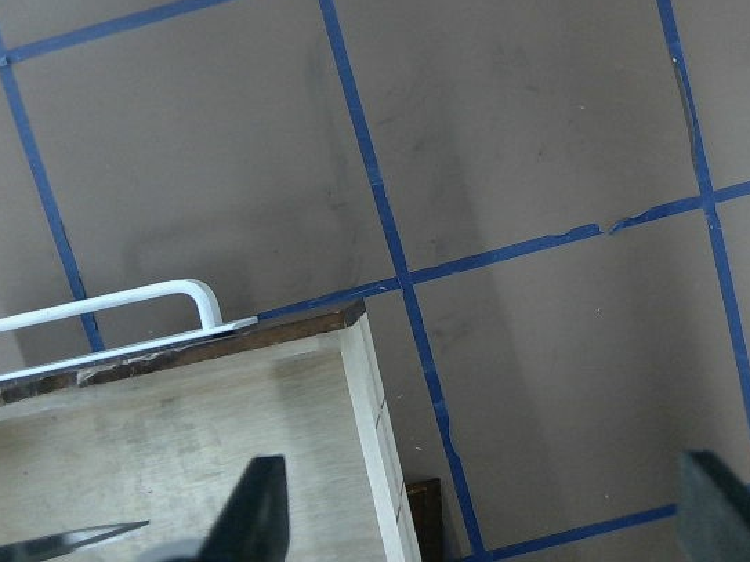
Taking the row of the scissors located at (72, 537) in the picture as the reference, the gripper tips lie above it.
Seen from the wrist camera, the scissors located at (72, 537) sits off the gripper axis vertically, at 4 in down.
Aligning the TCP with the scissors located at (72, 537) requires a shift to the left.
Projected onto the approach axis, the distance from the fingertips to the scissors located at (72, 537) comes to 5 in.
